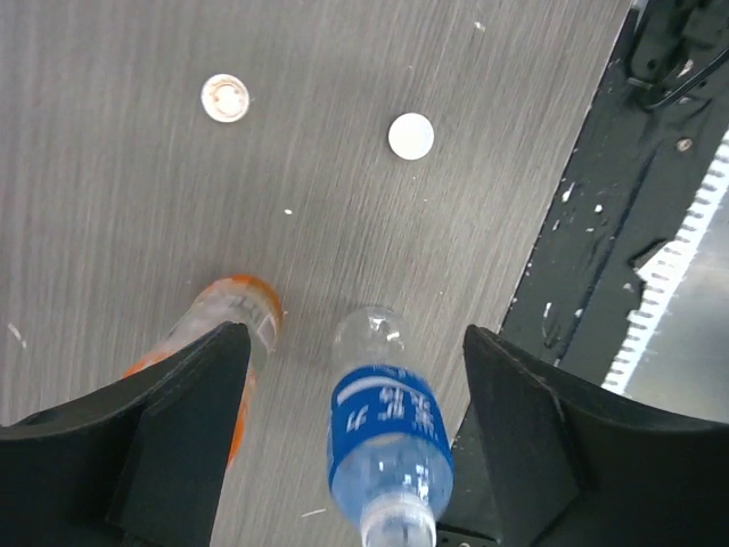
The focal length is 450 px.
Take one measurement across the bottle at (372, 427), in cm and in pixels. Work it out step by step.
True size ≈ 5.9 cm
Edges: (329, 427), (443, 427)
Size in pixels = 443 − 329 = 114 px
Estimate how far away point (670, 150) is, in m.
0.332
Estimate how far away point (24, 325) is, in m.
0.351
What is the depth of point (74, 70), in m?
0.301
